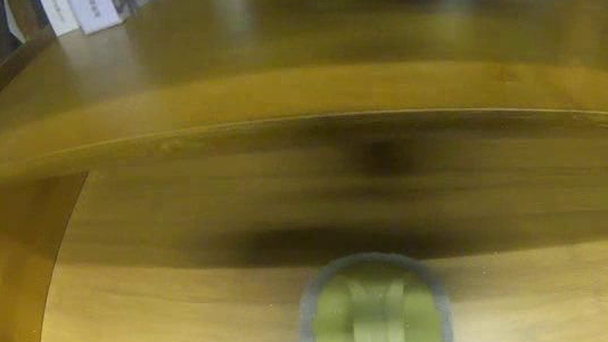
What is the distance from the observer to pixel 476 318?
0.526 feet

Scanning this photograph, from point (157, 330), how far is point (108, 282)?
5.9 centimetres

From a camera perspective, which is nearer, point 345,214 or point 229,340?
point 229,340

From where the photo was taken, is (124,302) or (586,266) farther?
(124,302)

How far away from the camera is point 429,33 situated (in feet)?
0.475

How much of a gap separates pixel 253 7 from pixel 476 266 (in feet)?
0.678

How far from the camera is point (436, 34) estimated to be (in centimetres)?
14.4

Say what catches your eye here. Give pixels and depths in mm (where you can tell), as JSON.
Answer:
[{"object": "countertop", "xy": [350, 55], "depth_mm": 138}, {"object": "drawer handle", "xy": [379, 328]}]

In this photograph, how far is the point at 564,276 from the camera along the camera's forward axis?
0.161 metres

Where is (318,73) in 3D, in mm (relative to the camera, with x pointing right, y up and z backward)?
(4, 41, -133)

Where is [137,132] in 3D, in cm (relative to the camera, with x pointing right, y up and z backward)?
(-6.2, 1.8, -12.9)

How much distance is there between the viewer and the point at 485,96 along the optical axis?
0.111 meters

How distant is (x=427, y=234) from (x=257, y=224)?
4.08 inches

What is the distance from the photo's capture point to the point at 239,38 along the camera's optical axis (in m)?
0.164

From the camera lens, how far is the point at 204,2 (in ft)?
0.696

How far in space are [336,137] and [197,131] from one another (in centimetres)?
4.6

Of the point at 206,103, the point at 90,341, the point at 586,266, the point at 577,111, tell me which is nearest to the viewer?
the point at 577,111

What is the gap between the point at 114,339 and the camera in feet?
0.626
